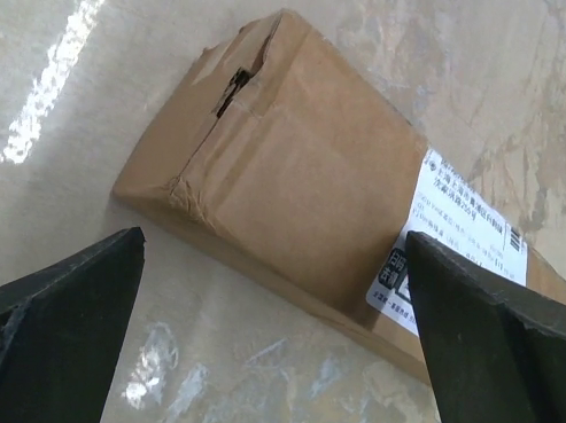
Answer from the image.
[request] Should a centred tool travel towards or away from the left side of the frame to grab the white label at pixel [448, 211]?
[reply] away from
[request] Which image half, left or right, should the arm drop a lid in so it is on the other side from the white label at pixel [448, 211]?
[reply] left
